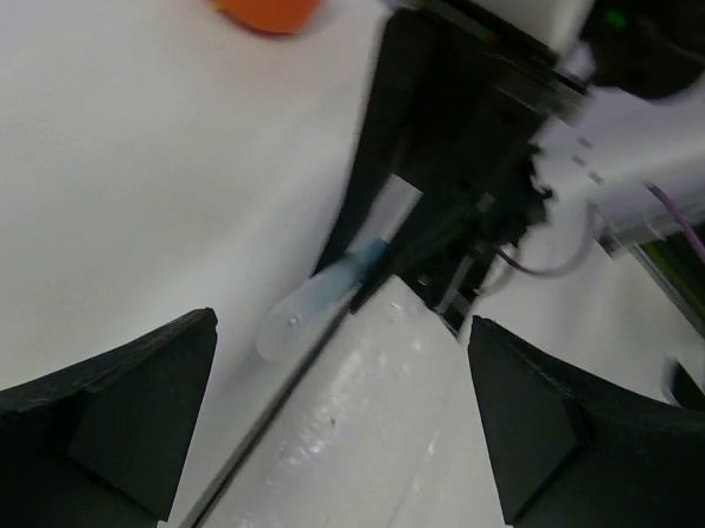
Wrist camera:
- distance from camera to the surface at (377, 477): 420 mm
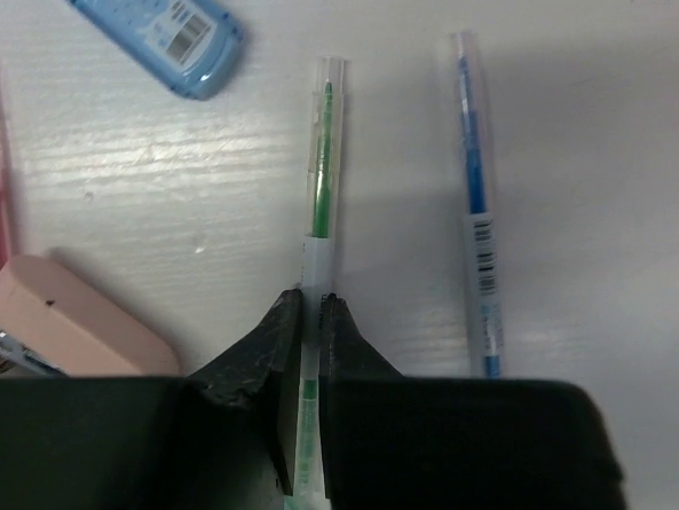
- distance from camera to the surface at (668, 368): 159 mm
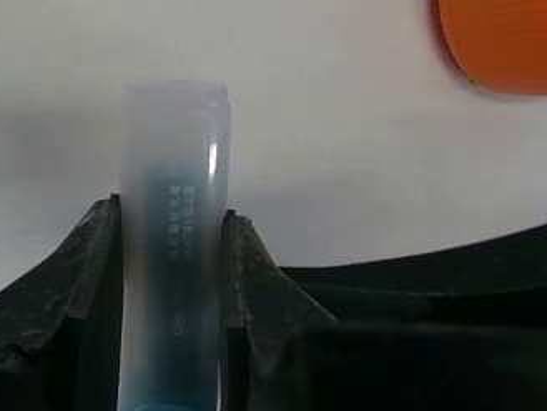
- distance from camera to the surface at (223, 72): 357 mm
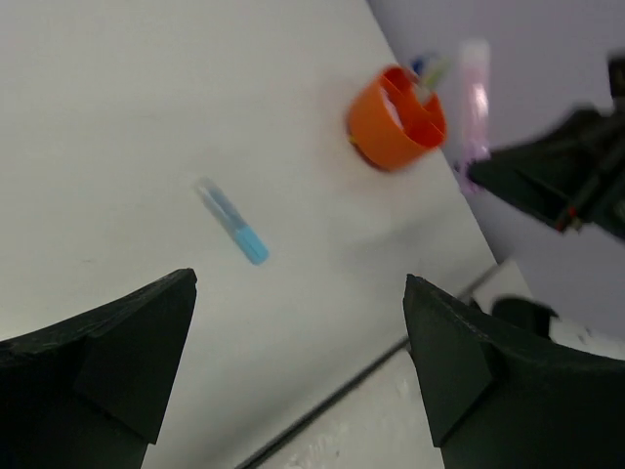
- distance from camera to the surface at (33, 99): 372 mm
